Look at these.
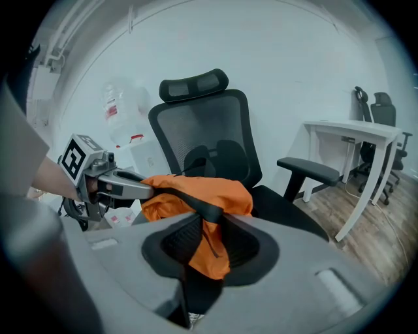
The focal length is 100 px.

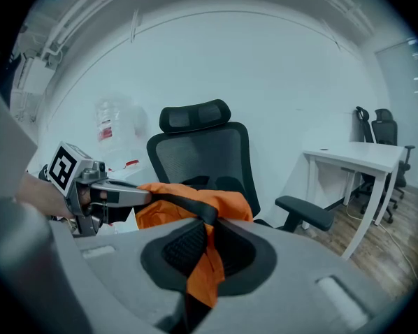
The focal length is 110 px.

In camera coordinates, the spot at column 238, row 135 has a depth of 56 cm.
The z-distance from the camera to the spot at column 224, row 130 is 56 cm.
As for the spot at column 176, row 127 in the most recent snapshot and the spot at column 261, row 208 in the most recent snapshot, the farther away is the spot at column 261, row 208 in the most recent snapshot.
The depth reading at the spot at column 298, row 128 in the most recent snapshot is 63 cm.
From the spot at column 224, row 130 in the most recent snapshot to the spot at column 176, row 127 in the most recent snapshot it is 26 cm.
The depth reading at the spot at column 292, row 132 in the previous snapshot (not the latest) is 61 cm.
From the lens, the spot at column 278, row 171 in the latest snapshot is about 71 cm away.
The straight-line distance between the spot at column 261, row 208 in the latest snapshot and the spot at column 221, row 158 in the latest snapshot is 57 cm.
